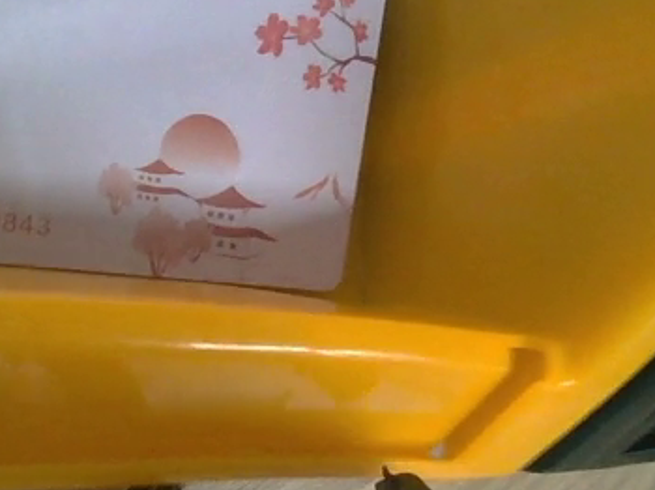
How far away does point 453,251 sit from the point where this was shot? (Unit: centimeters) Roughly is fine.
About 11 centimeters.
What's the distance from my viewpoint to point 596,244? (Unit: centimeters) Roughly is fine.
Approximately 9 centimeters.
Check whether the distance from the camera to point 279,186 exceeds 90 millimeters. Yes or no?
yes
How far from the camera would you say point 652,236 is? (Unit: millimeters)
Point 652,236 sits about 83 millimeters away.
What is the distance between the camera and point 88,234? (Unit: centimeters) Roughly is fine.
That's 10 centimeters.
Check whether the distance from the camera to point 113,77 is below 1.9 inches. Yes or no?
no
